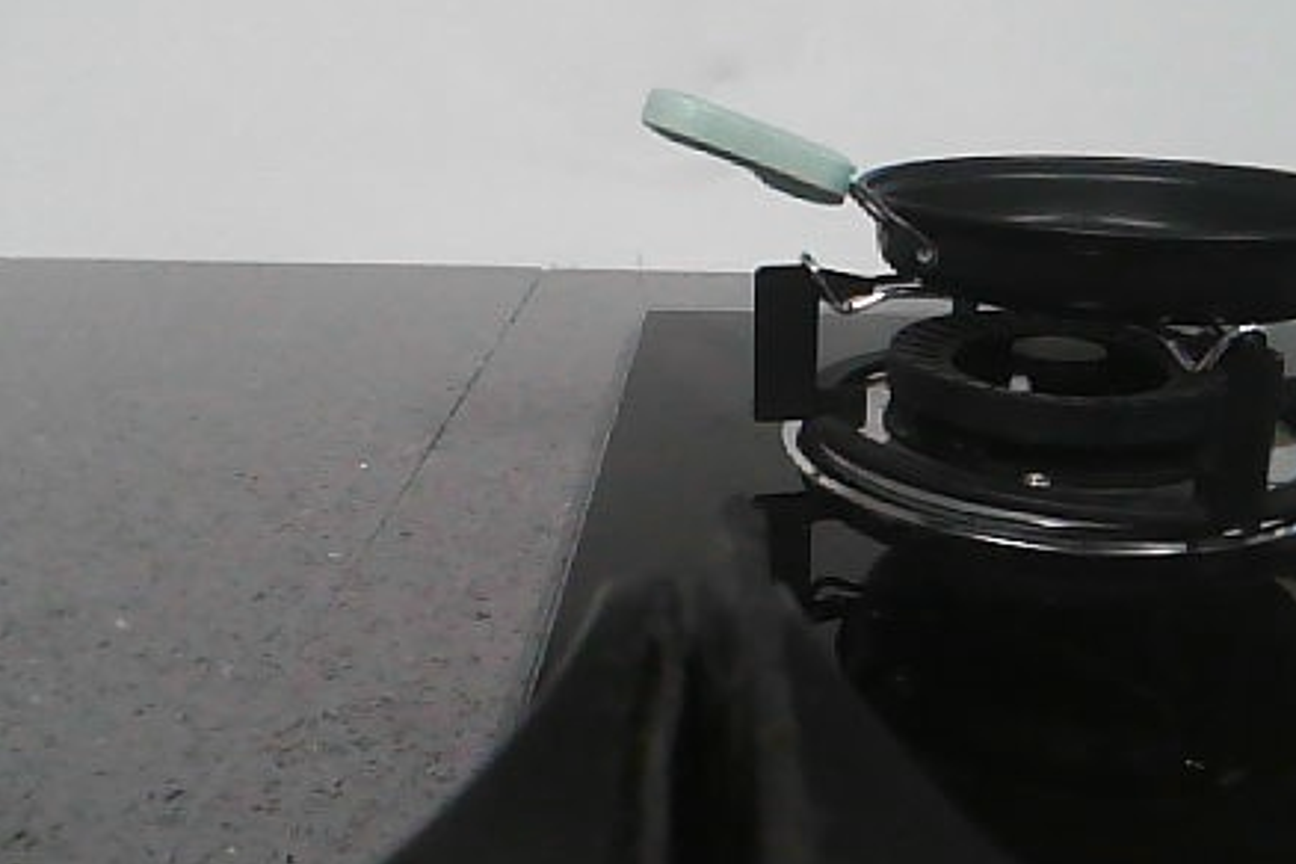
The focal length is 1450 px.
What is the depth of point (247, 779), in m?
0.300
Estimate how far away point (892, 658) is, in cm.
34.6
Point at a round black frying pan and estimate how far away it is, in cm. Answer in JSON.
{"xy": [1152, 241], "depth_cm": 38.0}
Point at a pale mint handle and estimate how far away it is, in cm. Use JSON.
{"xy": [797, 167], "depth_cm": 41.0}
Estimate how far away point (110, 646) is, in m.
0.355
